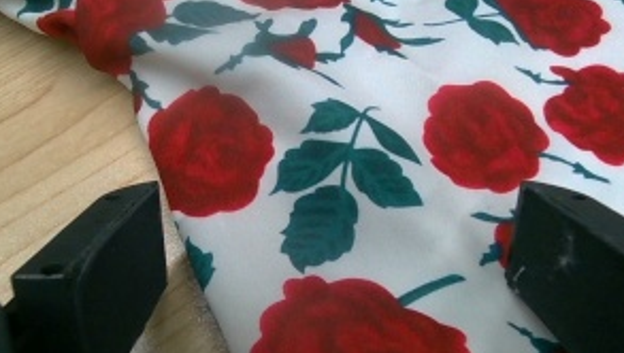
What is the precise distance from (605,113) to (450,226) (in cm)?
5.4

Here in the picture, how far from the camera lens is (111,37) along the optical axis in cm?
12.7

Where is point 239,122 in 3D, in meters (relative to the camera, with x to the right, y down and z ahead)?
(-0.017, -0.013, 0.107)

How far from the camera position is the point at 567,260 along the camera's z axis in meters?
0.078

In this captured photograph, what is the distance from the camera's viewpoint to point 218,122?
0.106 meters

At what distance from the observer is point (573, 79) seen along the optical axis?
124 millimetres

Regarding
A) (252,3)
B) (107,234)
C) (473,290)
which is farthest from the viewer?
(252,3)

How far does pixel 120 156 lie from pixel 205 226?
0.040 metres

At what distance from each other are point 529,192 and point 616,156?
37 mm

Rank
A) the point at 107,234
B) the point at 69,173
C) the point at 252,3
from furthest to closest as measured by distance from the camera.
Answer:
1. the point at 252,3
2. the point at 69,173
3. the point at 107,234

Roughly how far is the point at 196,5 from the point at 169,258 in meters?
0.075

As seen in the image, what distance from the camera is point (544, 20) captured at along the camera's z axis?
0.459ft

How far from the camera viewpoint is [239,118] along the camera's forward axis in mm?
107

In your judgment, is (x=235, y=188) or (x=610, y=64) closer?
(x=235, y=188)

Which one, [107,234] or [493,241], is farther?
[493,241]

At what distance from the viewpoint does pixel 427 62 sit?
0.125m

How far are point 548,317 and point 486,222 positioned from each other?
0.073ft

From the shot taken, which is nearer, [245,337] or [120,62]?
[245,337]

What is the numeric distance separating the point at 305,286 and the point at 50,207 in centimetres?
6.9

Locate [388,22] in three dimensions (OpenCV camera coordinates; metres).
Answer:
(0.022, -0.044, 0.135)

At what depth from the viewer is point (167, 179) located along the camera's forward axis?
0.099m

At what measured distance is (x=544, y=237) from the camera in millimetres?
83

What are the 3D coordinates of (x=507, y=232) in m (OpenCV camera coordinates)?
(0.040, 0.012, 0.097)
